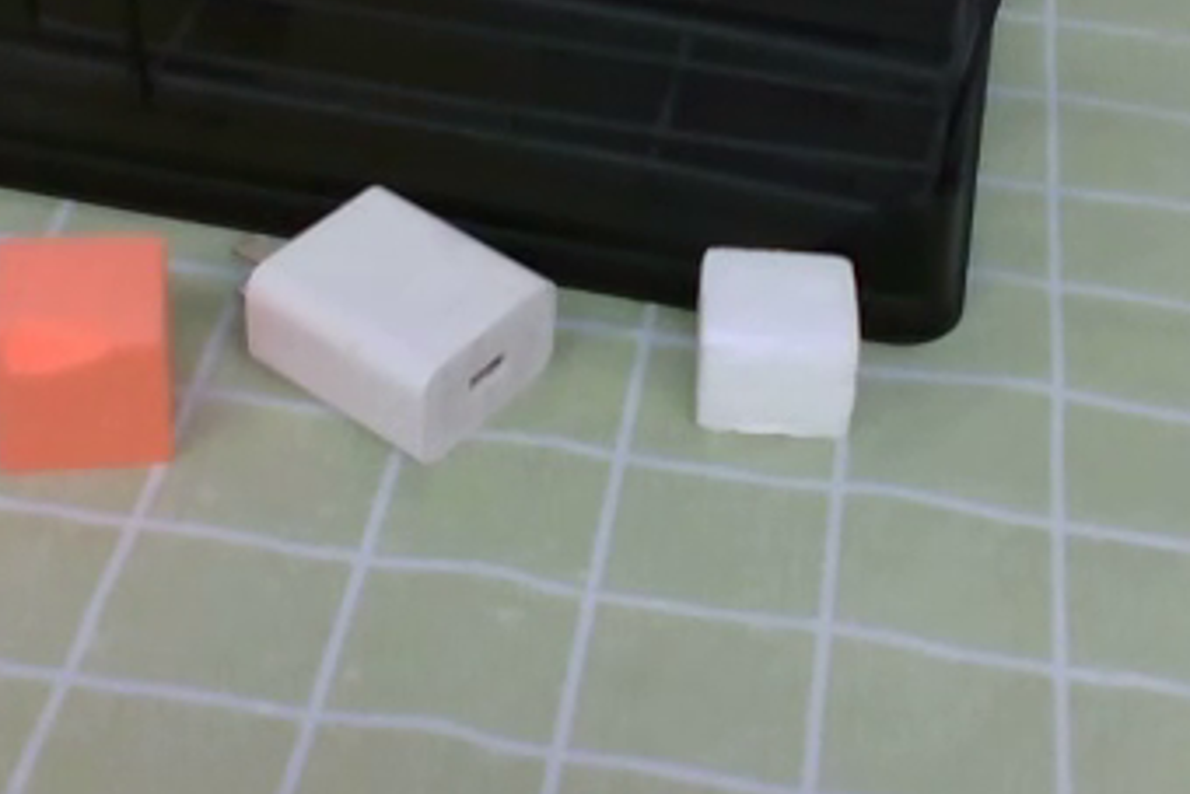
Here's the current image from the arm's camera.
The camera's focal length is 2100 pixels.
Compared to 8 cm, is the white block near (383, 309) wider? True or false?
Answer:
False
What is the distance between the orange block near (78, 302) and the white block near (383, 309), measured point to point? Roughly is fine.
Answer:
7 cm
